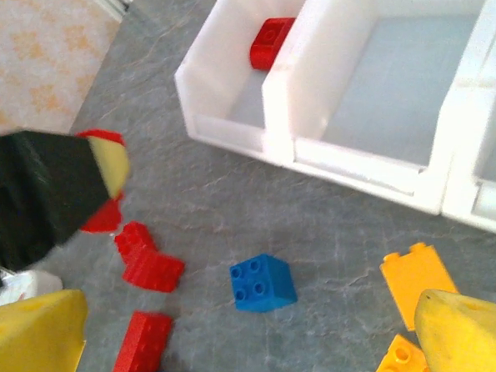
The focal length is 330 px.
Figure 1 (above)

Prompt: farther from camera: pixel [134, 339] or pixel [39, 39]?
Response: pixel [39, 39]

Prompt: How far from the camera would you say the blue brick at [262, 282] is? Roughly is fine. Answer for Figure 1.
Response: 223 millimetres

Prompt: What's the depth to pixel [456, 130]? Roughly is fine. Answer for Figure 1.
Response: 162 millimetres

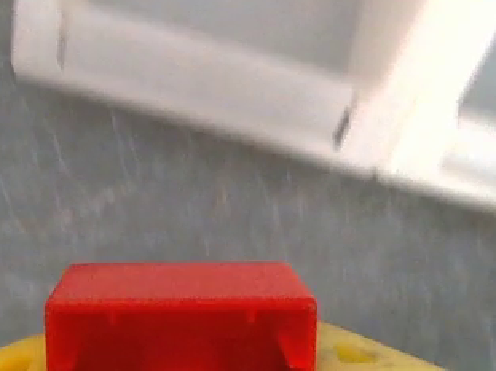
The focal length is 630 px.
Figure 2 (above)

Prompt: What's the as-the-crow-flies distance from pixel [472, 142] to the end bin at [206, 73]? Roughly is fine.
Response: 83 millimetres

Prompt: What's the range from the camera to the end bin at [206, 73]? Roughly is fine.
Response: 187 millimetres

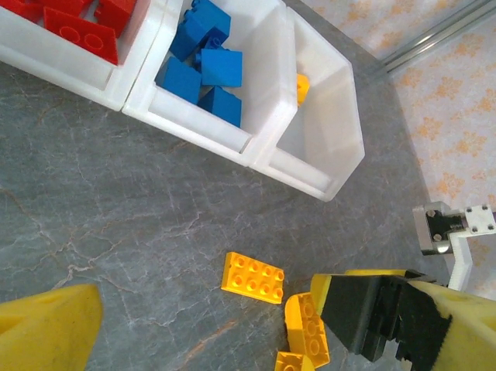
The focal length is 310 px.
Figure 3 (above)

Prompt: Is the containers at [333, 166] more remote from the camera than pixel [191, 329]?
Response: yes

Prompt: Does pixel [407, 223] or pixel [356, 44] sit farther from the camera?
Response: pixel [356, 44]

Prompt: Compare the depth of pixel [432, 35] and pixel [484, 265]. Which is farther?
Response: pixel [432, 35]

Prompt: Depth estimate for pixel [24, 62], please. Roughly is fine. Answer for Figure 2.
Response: 185 millimetres

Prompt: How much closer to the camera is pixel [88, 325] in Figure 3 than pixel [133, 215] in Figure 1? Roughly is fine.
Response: 302 millimetres

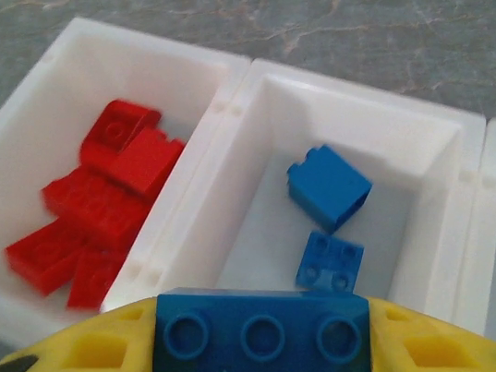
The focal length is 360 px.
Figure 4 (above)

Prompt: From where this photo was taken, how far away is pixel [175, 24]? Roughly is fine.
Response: 327 millimetres

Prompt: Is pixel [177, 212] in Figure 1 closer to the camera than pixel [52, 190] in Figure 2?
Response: no

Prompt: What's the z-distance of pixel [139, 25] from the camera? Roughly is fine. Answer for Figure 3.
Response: 207 millimetres

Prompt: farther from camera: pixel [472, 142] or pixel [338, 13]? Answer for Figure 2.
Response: pixel [338, 13]

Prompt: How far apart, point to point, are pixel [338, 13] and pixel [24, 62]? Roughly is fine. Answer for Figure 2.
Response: 121 millimetres

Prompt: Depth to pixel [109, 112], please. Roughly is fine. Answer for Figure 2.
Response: 221 millimetres

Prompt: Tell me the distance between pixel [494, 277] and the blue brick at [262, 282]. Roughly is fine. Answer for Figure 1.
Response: 140 millimetres

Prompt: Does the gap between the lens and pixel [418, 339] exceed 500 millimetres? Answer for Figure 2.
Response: no

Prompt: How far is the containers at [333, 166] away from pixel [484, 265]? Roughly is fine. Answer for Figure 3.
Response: 470 millimetres

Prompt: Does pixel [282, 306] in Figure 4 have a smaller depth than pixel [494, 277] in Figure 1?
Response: yes

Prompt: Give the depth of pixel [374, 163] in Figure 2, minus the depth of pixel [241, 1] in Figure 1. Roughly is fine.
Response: -126 millimetres

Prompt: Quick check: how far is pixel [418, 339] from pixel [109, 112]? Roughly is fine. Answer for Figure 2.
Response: 133 millimetres

